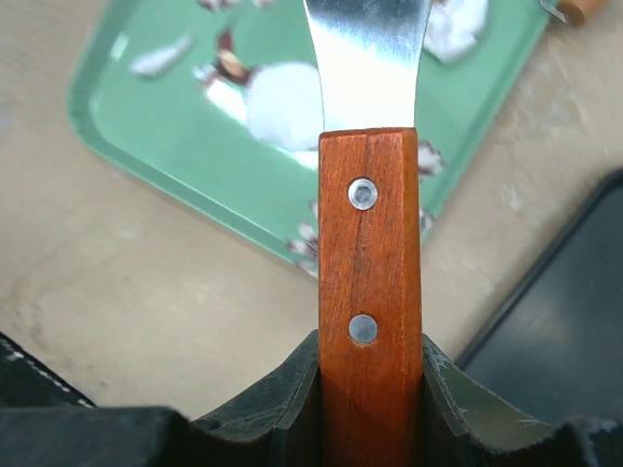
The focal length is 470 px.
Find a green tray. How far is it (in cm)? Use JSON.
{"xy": [151, 123], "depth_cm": 38.2}
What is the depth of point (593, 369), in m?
0.383
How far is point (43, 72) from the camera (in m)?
0.385
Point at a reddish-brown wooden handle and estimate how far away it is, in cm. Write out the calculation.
Pixel: (369, 239)
Opposite edges: (319, 323), (419, 322)
Size in the image = √((419 − 319)² + (323 − 322)²) = 100 px
Physical size ≈ 2.2 cm
Distance from the camera = focal length × physical size ÷ size in the image = 470 × 2.2 ÷ 100 = 10.3 cm
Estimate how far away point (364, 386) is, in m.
0.102
